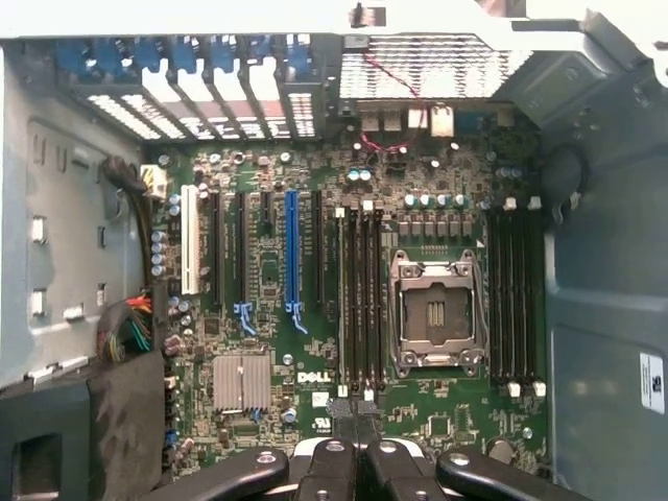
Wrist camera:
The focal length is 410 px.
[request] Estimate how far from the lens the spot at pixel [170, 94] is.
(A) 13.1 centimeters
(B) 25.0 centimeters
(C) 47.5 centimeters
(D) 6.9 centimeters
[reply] (B)
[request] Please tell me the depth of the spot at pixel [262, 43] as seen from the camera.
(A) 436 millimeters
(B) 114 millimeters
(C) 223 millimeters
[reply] (C)
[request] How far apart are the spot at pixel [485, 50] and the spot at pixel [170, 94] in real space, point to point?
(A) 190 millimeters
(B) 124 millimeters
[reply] (A)
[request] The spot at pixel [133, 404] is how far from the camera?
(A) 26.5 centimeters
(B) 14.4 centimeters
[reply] (A)
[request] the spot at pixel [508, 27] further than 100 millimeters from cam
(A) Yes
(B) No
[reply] (A)
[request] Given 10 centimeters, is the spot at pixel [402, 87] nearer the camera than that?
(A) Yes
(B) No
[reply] (B)
